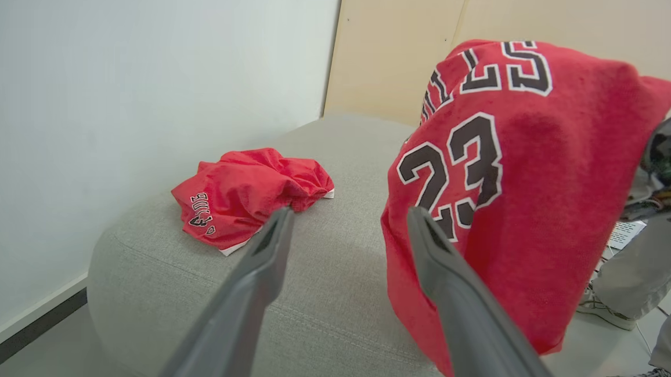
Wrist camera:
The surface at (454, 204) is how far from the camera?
About 18.0 cm
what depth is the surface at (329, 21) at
About 140.6 cm
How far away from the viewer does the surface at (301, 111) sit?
About 141.3 cm
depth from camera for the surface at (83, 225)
About 56.7 cm
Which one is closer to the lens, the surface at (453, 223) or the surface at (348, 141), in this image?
The surface at (453, 223)
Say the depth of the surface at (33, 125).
About 44.3 cm
